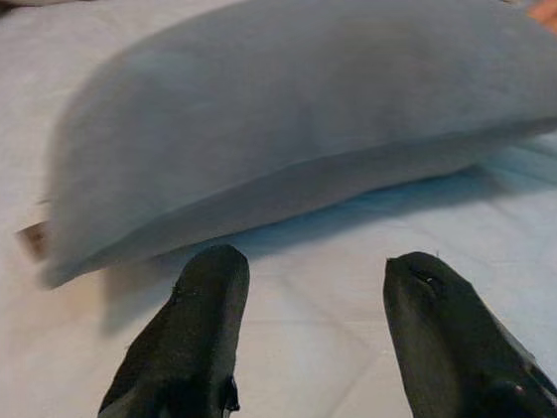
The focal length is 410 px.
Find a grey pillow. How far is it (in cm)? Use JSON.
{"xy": [301, 130], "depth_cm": 26.4}
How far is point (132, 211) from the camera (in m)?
0.250
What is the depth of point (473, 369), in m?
0.062
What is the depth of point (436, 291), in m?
0.079
